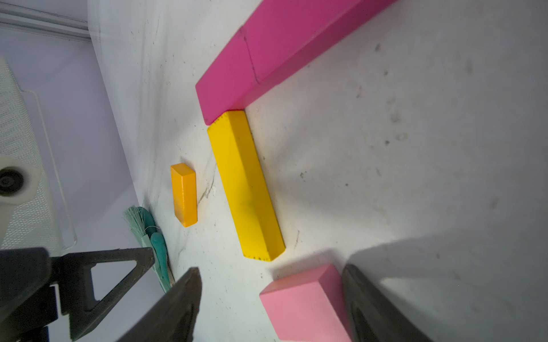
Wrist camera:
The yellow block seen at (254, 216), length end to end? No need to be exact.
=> Roughly 4 in.
